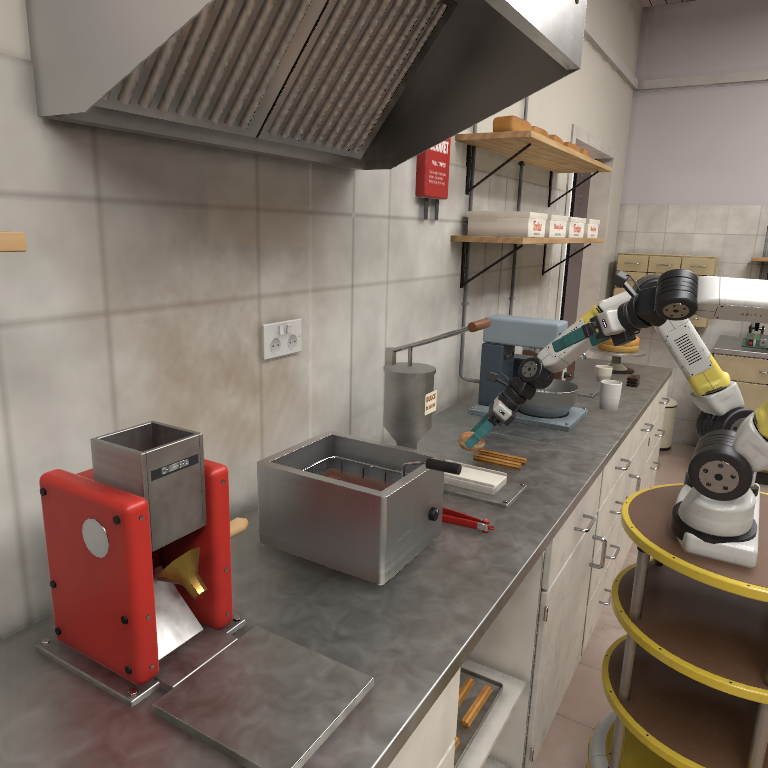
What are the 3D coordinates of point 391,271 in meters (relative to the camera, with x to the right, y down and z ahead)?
(0.024, -0.355, 1.995)

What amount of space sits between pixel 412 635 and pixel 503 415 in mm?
750

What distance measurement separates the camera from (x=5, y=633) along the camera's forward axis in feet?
3.494

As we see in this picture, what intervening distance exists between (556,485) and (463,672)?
22.27 inches

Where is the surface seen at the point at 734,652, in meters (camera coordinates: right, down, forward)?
(0.780, 0.597, 1.405)

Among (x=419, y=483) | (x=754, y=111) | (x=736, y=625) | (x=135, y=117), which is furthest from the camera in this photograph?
(x=754, y=111)

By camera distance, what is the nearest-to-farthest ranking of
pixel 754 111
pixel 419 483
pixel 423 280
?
pixel 419 483
pixel 423 280
pixel 754 111

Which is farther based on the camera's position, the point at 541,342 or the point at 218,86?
the point at 541,342

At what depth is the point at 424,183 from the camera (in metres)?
2.031

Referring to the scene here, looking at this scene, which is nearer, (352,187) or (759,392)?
(352,187)

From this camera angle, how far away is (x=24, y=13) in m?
0.952

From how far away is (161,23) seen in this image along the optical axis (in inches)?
32.37

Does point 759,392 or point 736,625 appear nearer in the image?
point 736,625

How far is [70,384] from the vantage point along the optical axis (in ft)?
3.613

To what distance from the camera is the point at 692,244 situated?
4627mm

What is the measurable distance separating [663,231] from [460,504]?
12.752ft

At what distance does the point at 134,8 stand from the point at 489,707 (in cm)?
160.1

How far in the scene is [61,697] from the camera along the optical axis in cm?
93.3

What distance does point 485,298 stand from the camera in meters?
2.715

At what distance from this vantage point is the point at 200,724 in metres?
0.870

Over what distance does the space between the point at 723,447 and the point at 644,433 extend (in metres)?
1.606

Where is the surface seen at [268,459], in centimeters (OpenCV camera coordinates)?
(-24.7, 16.1, 135.1)

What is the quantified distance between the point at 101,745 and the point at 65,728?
0.068 metres
